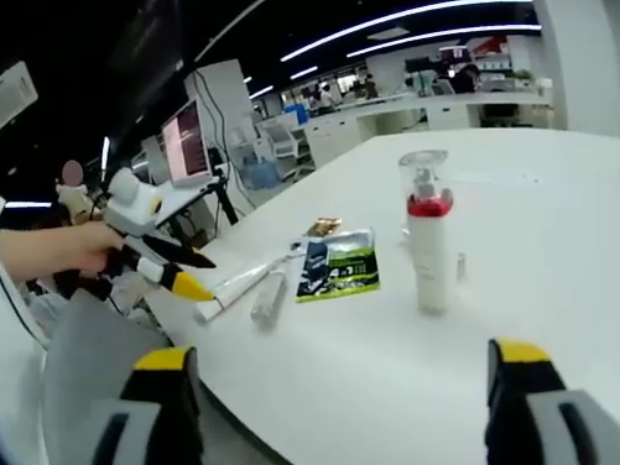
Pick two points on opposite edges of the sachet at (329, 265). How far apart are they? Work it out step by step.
Real size ≈ 11.3 cm
Edges: (302, 270), (376, 259)
Size in pixels = sqrt((376 - 302)^2 + (270 - 259)^2) = 75 px
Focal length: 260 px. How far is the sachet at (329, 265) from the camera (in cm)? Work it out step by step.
Distance = focal length * real size / size in pixels = 260 * 11.3 / 75 = 39.2 cm
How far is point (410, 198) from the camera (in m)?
0.220
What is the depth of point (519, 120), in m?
2.352
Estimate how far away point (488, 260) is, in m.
0.298
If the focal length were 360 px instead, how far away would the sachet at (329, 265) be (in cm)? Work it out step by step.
Distance = focal length * real size / size in pixels = 360 * 11.3 / 75 = 54.2 cm
